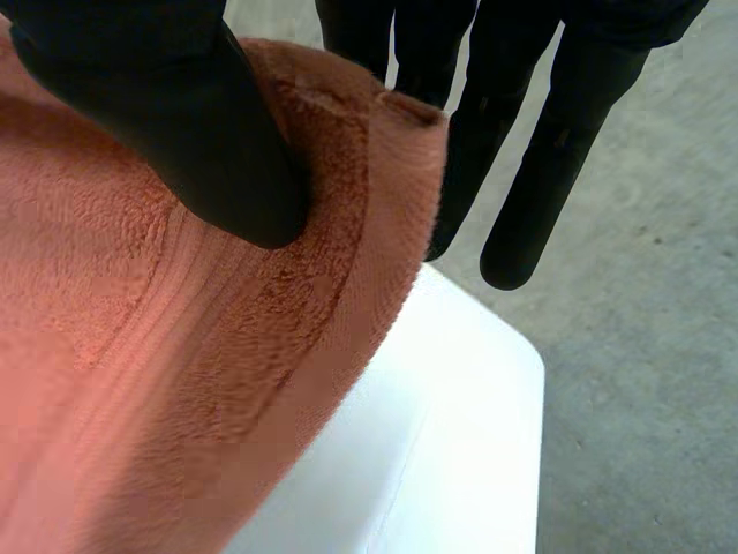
Along the camera's viewing axis, the point at (303,514) is 0.301 meters out.
Looking through the camera, the point at (412,532) is about 0.329 meters away.
The vector from the point at (412,532) to the point at (303,514) has a length of 0.085 meters.
